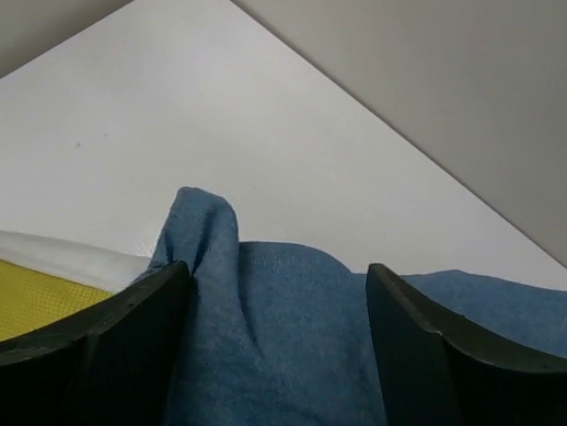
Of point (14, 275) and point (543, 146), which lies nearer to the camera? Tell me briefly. Point (14, 275).
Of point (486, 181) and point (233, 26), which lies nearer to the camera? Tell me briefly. Point (486, 181).
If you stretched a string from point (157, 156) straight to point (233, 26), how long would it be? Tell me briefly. Approximately 0.21 m.
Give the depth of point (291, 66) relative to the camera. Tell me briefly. About 0.54 m from the camera.
